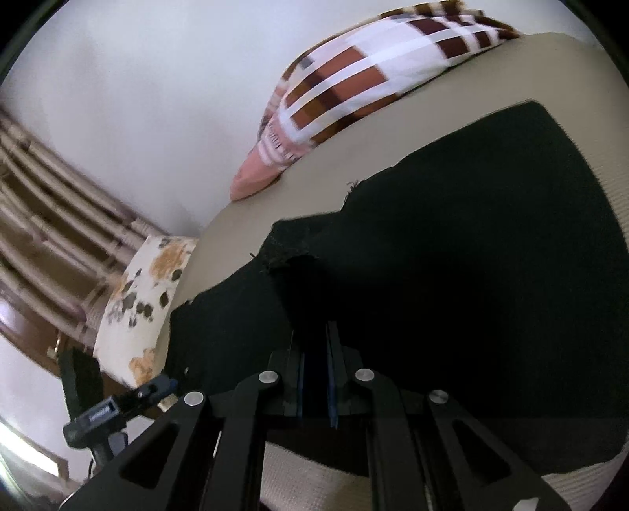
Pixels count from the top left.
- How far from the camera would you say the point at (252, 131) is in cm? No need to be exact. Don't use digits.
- sixty centimetres
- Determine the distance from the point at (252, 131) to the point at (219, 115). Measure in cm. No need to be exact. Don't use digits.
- eleven centimetres
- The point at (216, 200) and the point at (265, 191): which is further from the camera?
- the point at (216, 200)
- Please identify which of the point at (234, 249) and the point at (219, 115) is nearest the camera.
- the point at (234, 249)
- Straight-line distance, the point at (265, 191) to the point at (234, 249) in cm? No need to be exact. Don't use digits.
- fifteen centimetres
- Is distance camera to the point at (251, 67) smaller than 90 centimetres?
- yep
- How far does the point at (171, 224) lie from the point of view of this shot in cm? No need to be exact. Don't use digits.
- one hundred seven centimetres
